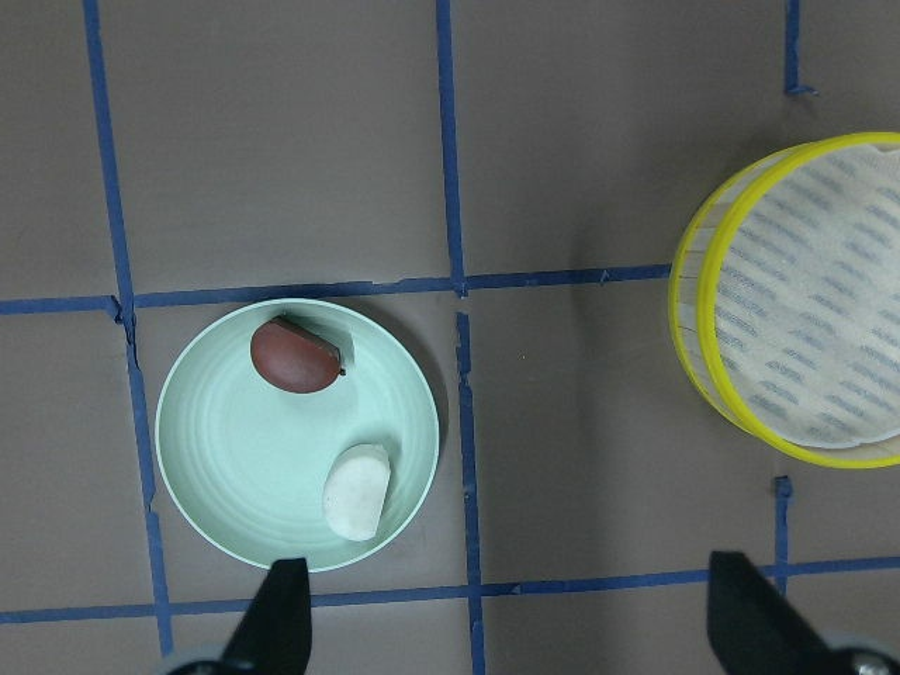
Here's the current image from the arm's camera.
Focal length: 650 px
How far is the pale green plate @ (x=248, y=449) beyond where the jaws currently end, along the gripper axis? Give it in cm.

32.2 cm or so.

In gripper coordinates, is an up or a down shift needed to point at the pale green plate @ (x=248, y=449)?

The gripper should go down.

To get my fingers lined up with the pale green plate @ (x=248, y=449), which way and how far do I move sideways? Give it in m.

Something like 0.169 m left.

